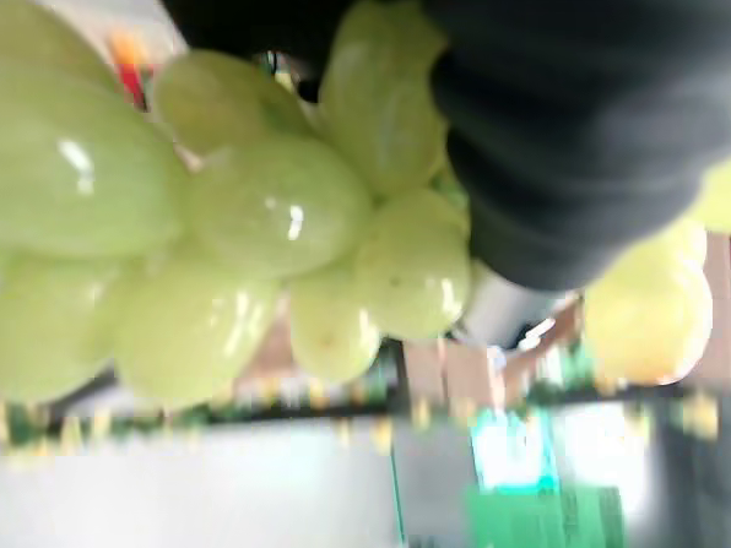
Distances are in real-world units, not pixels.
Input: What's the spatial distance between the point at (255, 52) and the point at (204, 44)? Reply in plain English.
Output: The distance from the point at (255, 52) to the point at (204, 44) is 1.2 cm.
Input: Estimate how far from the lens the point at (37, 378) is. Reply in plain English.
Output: Measured from the camera, the point at (37, 378) is 7.7 cm away.
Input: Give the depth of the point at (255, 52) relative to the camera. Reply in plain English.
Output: The distance from the camera to the point at (255, 52) is 9.3 cm.
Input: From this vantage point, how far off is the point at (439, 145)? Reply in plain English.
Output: Relative to the camera, the point at (439, 145) sits at a depth of 7.7 cm.
